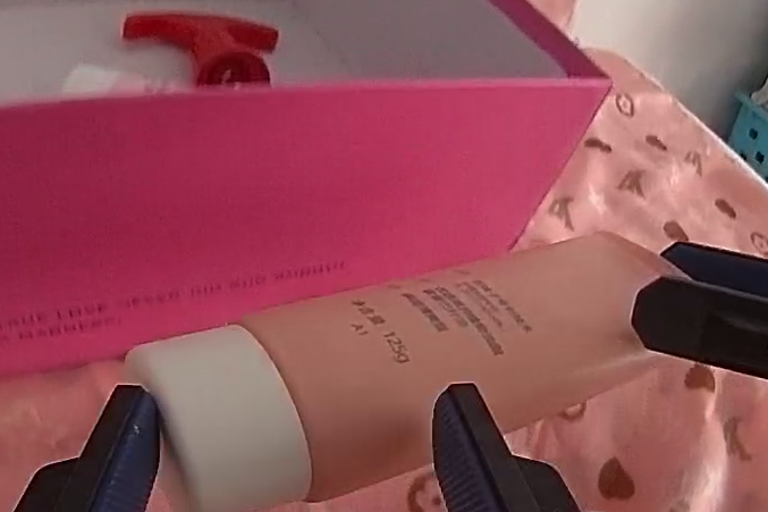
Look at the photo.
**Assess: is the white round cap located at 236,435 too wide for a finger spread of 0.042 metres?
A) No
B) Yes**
A

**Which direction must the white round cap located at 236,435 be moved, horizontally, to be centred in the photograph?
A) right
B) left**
A

